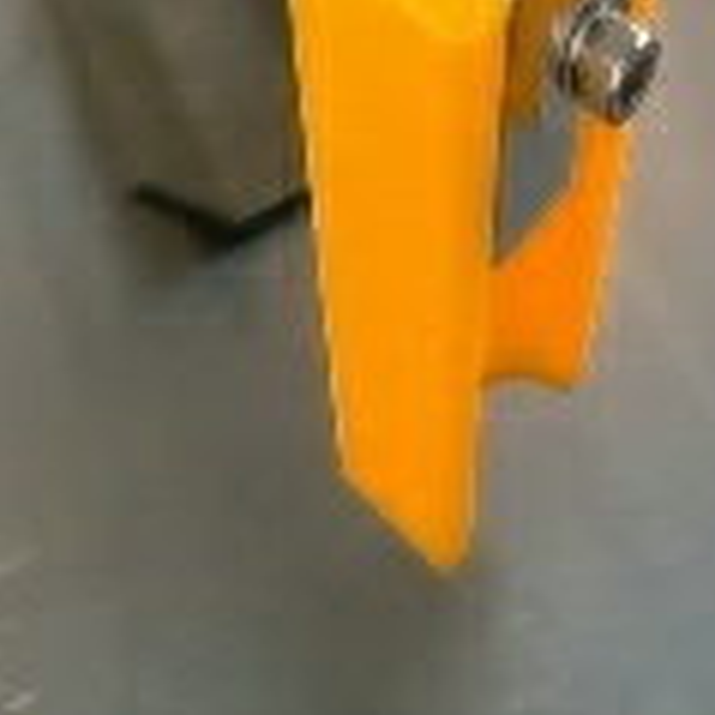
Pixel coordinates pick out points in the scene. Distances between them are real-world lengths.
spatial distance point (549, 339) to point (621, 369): 9.8 centimetres
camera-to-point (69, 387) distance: 27.2 centimetres
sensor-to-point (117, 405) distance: 26.9 centimetres
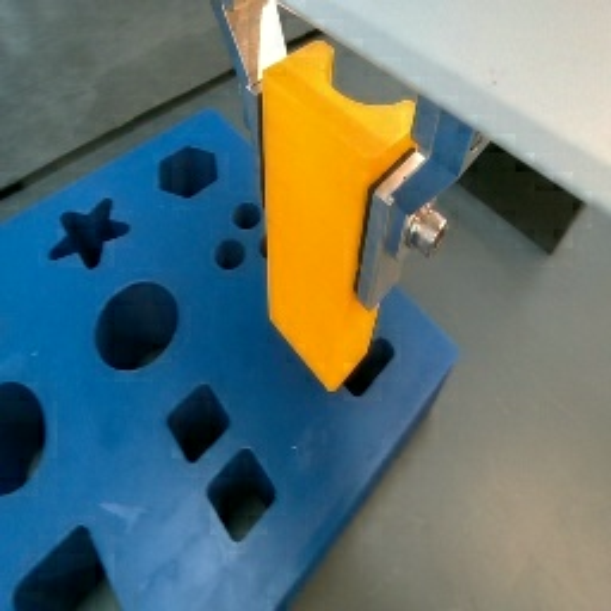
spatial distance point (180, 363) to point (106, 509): 5.7 centimetres
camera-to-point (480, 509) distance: 20.6 centimetres
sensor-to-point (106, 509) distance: 15.4 centimetres
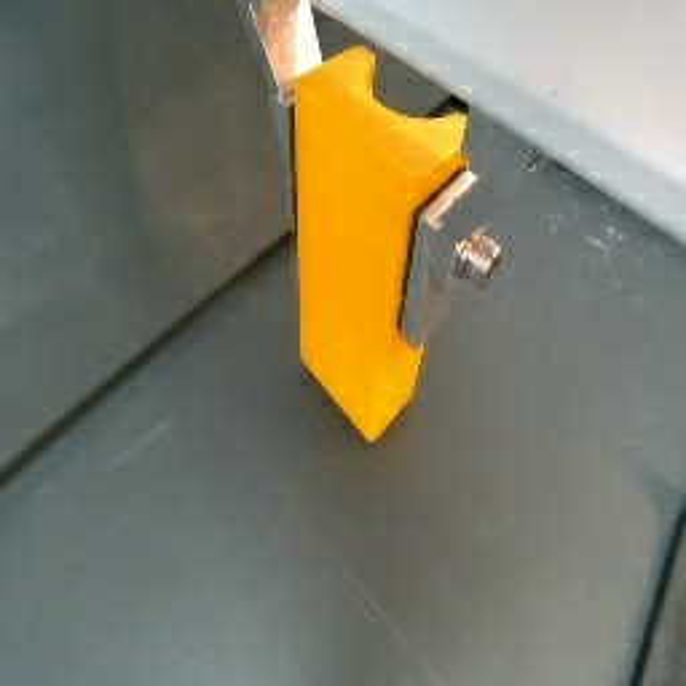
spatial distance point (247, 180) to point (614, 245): 21.6 centimetres
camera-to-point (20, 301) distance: 17.1 centimetres
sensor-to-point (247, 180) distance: 22.5 centimetres
